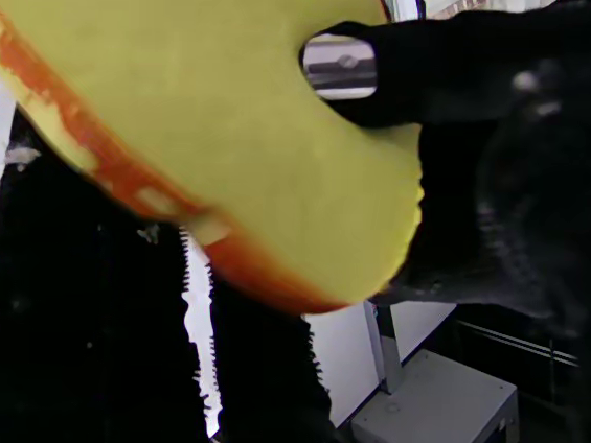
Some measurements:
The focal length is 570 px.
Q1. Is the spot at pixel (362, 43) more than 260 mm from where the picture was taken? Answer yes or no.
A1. no

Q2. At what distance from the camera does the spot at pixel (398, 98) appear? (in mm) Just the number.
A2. 131

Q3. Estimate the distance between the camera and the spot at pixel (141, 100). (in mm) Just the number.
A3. 94

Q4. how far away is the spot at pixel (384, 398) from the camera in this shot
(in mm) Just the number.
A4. 2575

